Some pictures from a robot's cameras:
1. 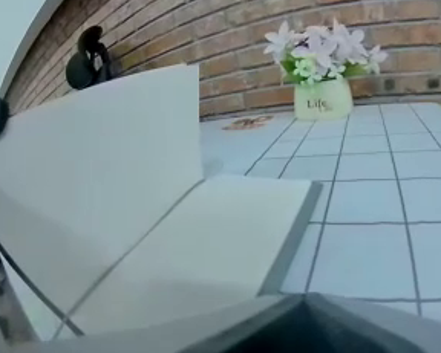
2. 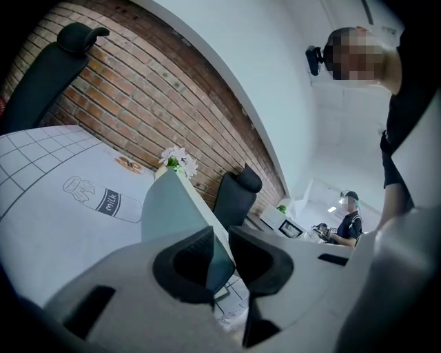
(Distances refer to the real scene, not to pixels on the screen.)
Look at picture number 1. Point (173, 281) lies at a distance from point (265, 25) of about 613 mm.
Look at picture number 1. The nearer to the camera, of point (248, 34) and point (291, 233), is point (291, 233).
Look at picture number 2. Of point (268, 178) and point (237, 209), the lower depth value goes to point (237, 209).
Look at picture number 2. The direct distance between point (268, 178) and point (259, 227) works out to 683 mm.
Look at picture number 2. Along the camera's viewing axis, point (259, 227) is 898 mm out.
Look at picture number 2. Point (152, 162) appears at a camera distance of 527 mm.
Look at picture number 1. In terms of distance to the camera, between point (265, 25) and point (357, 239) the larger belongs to point (265, 25).
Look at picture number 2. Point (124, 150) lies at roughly 417 mm from the camera.
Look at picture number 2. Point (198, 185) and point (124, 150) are 520 mm apart.
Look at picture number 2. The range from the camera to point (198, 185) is 759 mm.
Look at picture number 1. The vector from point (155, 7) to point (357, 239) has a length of 883 mm.
